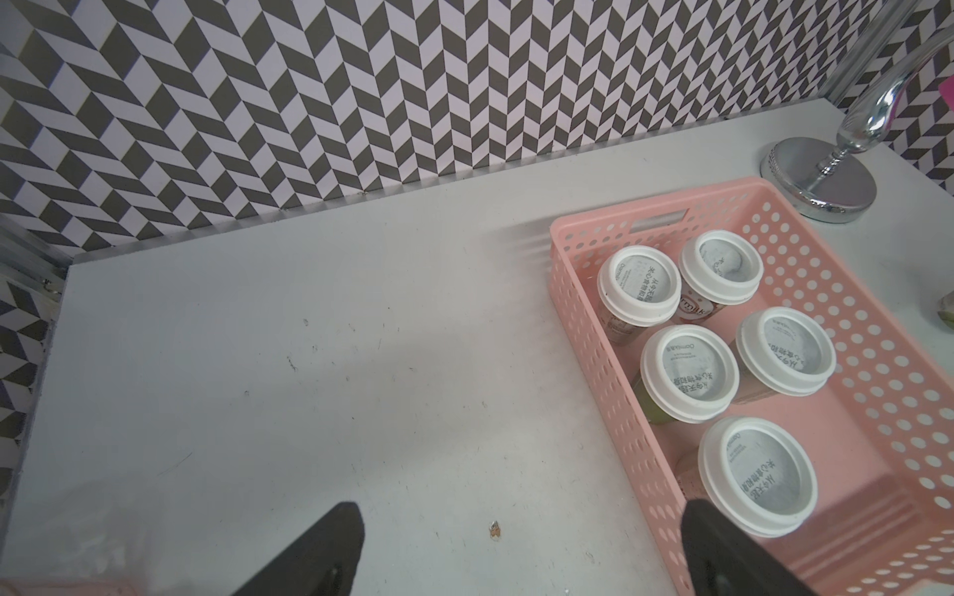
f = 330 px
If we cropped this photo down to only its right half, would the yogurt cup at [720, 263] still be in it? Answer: yes
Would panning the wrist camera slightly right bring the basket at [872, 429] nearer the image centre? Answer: yes
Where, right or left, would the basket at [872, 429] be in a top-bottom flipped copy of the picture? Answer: right
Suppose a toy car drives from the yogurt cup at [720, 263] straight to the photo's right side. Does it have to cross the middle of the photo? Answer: no
